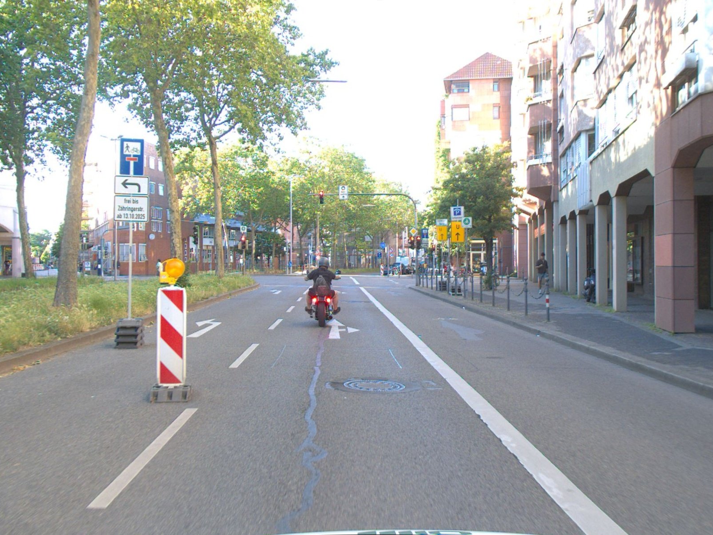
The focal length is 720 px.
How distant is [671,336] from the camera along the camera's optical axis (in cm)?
1379

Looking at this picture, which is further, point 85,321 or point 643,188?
point 643,188

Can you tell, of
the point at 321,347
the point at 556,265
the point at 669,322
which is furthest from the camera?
the point at 556,265

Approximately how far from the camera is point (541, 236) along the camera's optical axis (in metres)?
44.7

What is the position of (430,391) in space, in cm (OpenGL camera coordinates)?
(90, -144, -876)

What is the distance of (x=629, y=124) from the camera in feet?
62.4

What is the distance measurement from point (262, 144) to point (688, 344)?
31537 millimetres

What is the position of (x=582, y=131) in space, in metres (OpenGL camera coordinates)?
(8.74, 5.02, -27.58)

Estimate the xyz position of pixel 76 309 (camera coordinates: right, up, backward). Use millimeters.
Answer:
(-6414, -910, -16712)

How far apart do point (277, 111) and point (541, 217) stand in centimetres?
1856

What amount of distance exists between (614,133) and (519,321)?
653 centimetres

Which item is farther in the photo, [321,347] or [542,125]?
[542,125]

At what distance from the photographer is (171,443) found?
249 inches

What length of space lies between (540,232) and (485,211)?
1029 centimetres

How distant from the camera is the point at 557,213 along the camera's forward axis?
34930mm

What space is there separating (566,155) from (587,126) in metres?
4.66

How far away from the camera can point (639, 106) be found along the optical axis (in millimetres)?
17064

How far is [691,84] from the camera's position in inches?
511

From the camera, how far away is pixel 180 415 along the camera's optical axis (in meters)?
7.45

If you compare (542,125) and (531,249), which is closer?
(542,125)

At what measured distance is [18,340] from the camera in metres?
11.5

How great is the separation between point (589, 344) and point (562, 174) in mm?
22448

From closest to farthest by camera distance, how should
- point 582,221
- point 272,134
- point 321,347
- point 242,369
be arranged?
point 242,369
point 321,347
point 582,221
point 272,134
